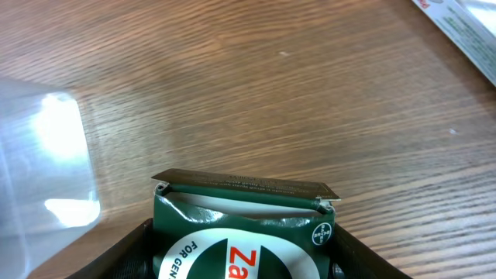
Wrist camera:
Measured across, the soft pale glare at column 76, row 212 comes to 1in.
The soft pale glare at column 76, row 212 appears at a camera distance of 8in.
